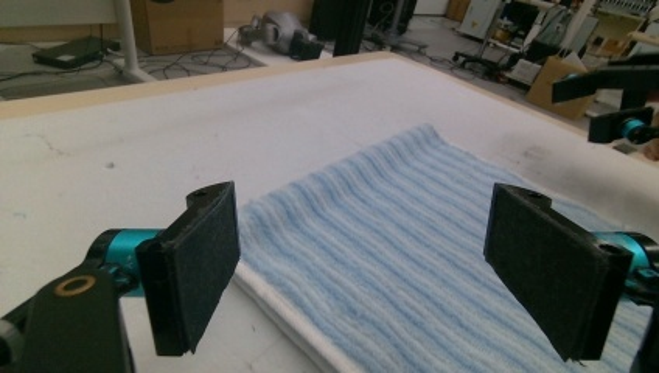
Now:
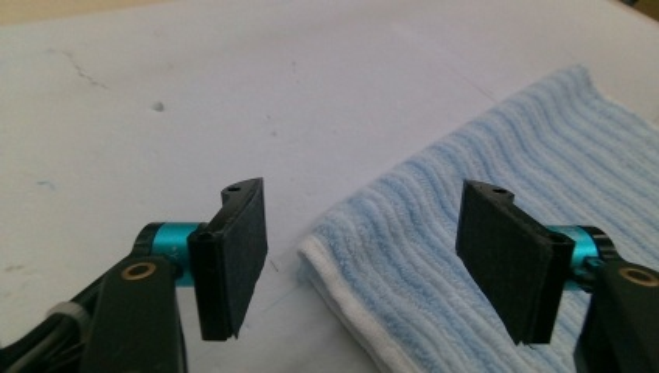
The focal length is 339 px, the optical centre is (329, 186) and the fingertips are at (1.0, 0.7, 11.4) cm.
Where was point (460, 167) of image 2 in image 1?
[327, 185]
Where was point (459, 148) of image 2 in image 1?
[326, 173]
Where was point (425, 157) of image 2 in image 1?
[300, 179]
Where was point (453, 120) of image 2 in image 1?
[330, 161]
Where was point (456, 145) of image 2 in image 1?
[324, 172]
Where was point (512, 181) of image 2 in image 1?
[369, 194]
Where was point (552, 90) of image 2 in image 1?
[404, 139]
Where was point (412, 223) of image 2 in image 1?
[288, 218]
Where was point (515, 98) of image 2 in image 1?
[375, 144]
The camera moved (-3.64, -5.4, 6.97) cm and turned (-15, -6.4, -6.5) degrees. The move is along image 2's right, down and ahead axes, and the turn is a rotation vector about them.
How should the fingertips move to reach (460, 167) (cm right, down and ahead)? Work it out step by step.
In image 1: (327, 185)
Lens distortion: small
Without the rotation = (327, 185) rotated by (15, 6.4, 6.5) degrees = (371, 96)
Parallax in x = 371 - 460 = -89 px
Pixels from centre = 371 - 329 = 42 px
Depth = (focal length * move right - pixels from centre * move ahead) / parallax = (339 * (-3.64) - 42 * 6.97) / (-89) = (-1233.96 - 292.74) / (-89) = -1526.7 / (-89) = 17.2 cm
Right of the camera = (x - centre x) * depth / focal length = (460 - 329) * 17.2 / 339 = 6.6 cm
Down from the camera = (y - centre y) * depth / focal length = (167 - 186) * 17.2 / 339 = -1.0 cm
From the fingertips = (right, down, depth) - fingertips = (6.6, -1.0, 17.2) - (1.0, 0.7, 11.4) = (5.6, -1.7, 5.8) cm
Between the fingers? no
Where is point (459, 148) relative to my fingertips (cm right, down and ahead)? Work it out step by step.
In image 1: (326, 173)
Lens distortion: small
Without the rotation = (326, 173) rotated by (15, 6.4, 6.5) degrees = (372, 83)
Parallax in x = 372 - 459 = -87 px
Pixels from centre = 372 - 329 = 43 px
Depth = (focal length * move right - pixels from centre * move ahead) / parallax = (339 * (-3.64) - 43 * 6.97) / (-87) = (-1233.96 - 299.71) / (-87) = -1533.67 / (-87) = 17.6 cm
Right of the camera = (x - centre x) * depth / focal length = (459 - 329) * 17.6 / 339 = 6.7 cm
Down from the camera = (y - centre y) * depth / focal length = (148 - 186) * 17.6 / 339 = -2.0 cm
From the fingertips = (right, down, depth) - fingertips = (6.7, -2.0, 17.6) - (1.0, 0.7, 11.4) = (5.7, -2.7, 6.2) cm
Between the fingers? no
